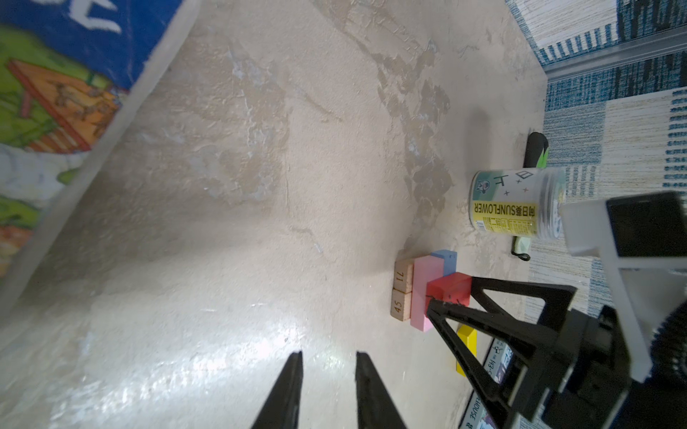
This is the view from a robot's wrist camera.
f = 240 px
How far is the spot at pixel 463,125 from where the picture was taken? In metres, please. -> 0.305 metres
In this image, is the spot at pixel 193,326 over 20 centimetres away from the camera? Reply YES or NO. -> NO
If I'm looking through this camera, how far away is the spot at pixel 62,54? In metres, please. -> 0.068 metres
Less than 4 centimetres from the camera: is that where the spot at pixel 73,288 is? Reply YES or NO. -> NO
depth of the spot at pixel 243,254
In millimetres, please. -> 139 millimetres
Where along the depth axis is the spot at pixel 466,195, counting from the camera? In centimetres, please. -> 32.5 centimetres
